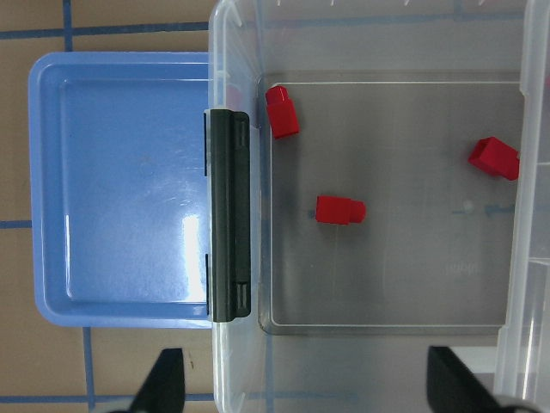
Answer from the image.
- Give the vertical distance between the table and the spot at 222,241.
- approx. 173 mm
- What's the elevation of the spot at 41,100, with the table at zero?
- approx. 20 mm
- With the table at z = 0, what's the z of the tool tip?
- approx. 350 mm
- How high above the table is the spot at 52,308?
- approx. 23 mm
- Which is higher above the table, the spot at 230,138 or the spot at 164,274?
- the spot at 230,138
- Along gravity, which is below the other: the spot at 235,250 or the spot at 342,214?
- the spot at 342,214
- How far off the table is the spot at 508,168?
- approx. 26 mm
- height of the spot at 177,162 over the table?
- approx. 0 mm
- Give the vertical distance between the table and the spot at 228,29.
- approx. 162 mm
